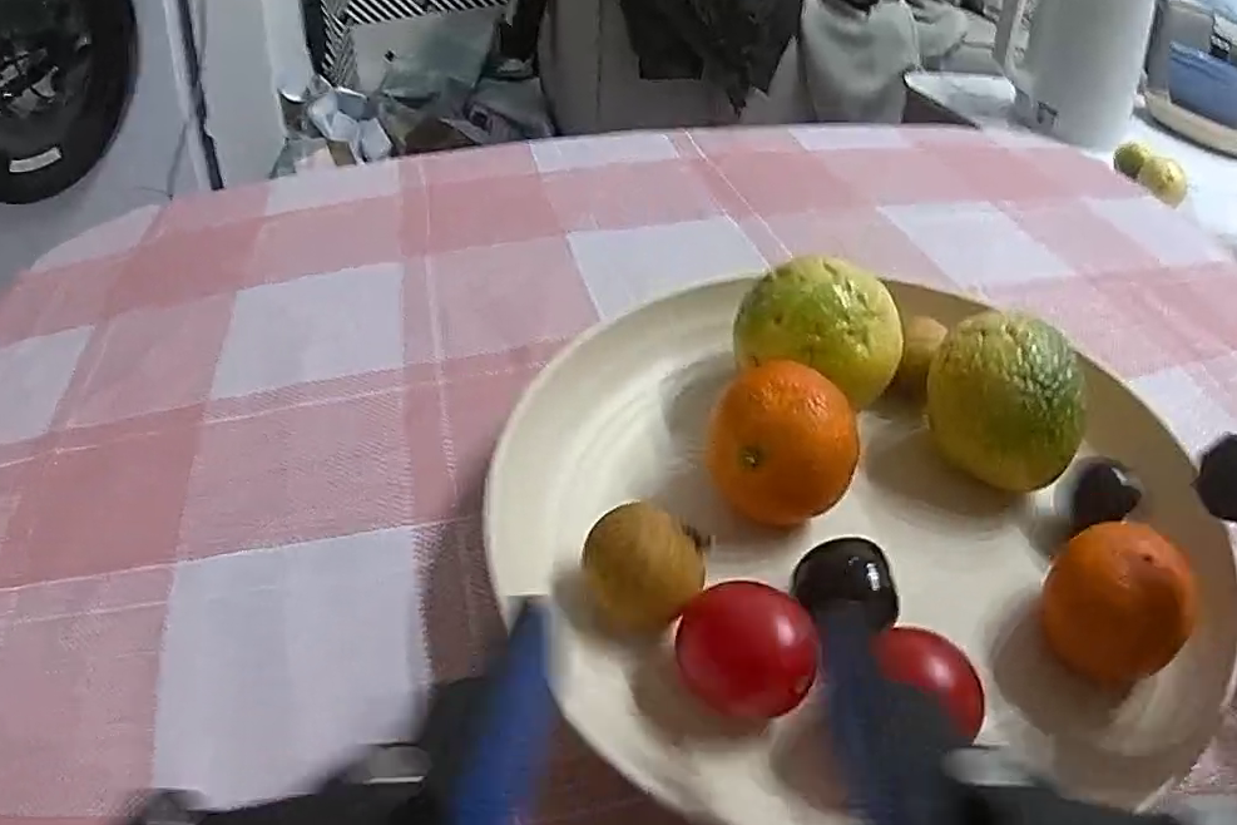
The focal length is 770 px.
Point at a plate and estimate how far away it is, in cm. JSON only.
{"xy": [607, 428], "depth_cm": 21.7}
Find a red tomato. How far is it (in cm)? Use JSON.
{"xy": [746, 642], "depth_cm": 14.0}
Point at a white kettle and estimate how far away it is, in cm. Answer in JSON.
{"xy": [1080, 9], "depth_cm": 66.8}
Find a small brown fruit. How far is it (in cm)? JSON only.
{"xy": [642, 563], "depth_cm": 15.7}
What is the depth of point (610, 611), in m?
0.16
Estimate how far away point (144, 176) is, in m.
1.01
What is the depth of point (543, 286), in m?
0.29
